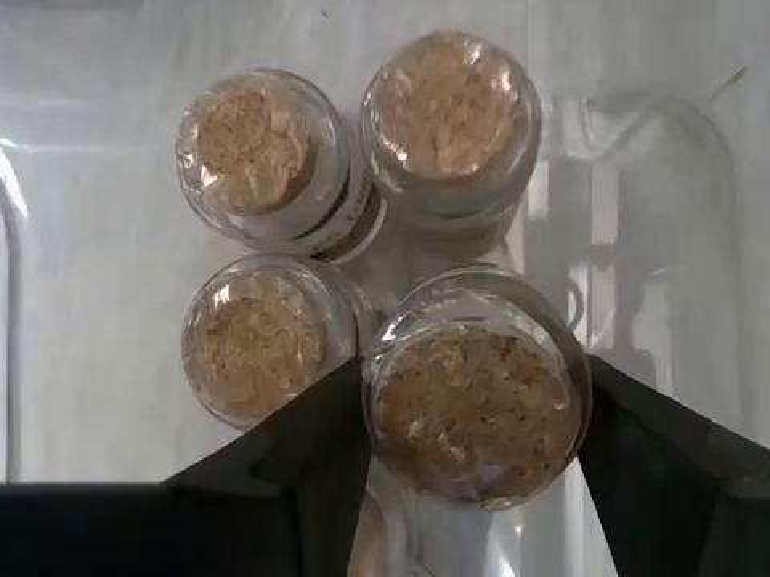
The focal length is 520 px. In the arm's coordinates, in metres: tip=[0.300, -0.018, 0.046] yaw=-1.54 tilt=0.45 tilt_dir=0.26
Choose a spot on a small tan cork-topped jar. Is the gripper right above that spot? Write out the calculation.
Small tan cork-topped jar: at (470, 393)
Where the gripper would land: (474, 383)
Error right in the picture ≈ 0.000 m
Error up in the picture ≈ 0.001 m
Picture right, in the arm's axes = (cos(yaw), sin(yaw)) = (cos(-1.54), sin(-1.54)) = (0.031, -1.000)
Picture up, in the arm's axes = (-sin(yaw), cos(yaw)) = (1.000, 0.031)
Move = error right * picture right + error up * picture up = 0.000 * (0.031, -1.000) + 0.001 * (1.000, 0.031) = (0.001, 0.000) m
New position = tip + move = (0.300, -0.018) + (0.001, 0.000) = (0.301, -0.018) m
Length of the move = sqrt(0.001^2 + 0.000^2) = 0.001 m
Lined up (within 0.02 m)? 0.001 < 0.02, so yes
